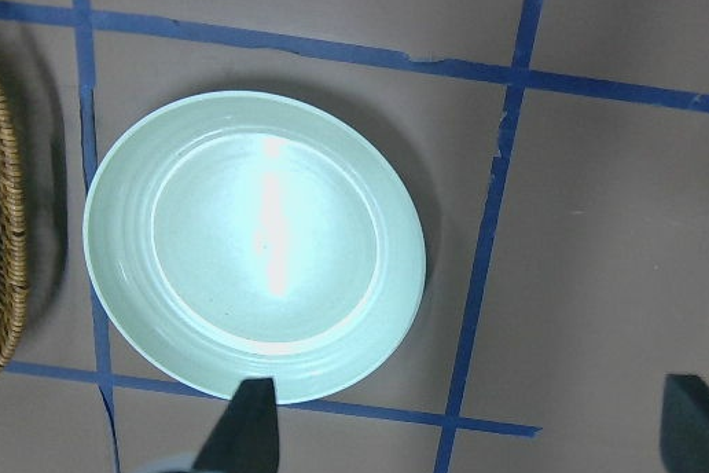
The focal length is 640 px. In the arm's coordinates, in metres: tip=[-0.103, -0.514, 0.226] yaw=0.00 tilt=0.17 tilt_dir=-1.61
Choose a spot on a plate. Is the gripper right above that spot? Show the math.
Plate: at (253, 237)
Going straight down, the gripper lands at: (451, 158)
Offset right in the picture ≈ -0.119 m
Offset up in the picture ≈ -0.046 m
Picture right, in the arm's axes = (cos(yaw), sin(yaw)) = (cos(0.00), sin(0.00)) = (1.000, 0.000)
Picture up, in the arm's axes = (-sin(yaw), cos(yaw)) = (0.000, 1.000)
Move = offset right · picture right + offset up · picture up = -0.119 · (1.000, 0.000) + (-0.046) · (0.000, 1.000) = (-0.119, -0.046) m
Goal = tip + move = (-0.103, -0.514) + (-0.119, -0.046) = (-0.222, -0.560) m
Distance to move = √((-0.119)² + (-0.046)²) = 0.128 m
Lined up (within 0.02 m)? 0.128 ≥ 0.02, so no
